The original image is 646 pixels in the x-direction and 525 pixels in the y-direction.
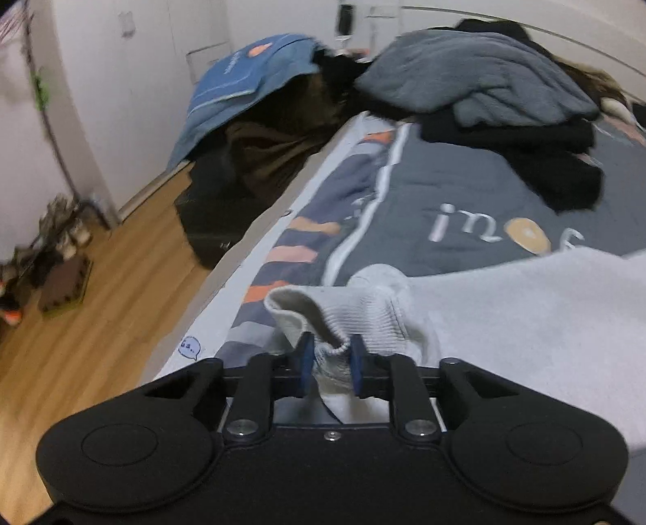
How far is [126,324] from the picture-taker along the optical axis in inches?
33.47

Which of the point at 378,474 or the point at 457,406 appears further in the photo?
the point at 457,406

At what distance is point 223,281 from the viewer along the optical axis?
32.3cm

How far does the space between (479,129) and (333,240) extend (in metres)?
0.344

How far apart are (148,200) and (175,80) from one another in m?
0.705

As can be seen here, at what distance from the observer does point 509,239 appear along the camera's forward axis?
0.296 meters

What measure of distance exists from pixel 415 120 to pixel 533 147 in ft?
0.785

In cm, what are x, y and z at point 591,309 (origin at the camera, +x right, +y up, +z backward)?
(22.7, -4.0, -18.1)

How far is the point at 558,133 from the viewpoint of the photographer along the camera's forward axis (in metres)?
0.368

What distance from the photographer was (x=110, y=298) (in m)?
0.947

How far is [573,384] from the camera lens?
6.10 inches

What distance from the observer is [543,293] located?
20.4 centimetres

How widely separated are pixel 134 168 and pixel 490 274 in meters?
1.642

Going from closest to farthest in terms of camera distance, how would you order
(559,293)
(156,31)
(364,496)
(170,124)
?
(364,496), (559,293), (156,31), (170,124)

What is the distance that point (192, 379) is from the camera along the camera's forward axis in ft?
0.278

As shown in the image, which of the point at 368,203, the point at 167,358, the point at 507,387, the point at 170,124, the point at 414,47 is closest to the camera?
the point at 507,387

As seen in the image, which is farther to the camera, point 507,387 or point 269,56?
point 269,56

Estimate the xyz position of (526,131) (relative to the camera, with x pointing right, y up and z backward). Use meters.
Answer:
(0.332, 0.218, -0.385)

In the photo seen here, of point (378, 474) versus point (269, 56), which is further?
point (269, 56)

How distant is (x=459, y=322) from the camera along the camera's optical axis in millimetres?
212

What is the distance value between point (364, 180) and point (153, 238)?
3.608ft

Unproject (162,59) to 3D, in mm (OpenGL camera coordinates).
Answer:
(-875, 1091, -1200)

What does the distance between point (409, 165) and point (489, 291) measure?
0.884ft
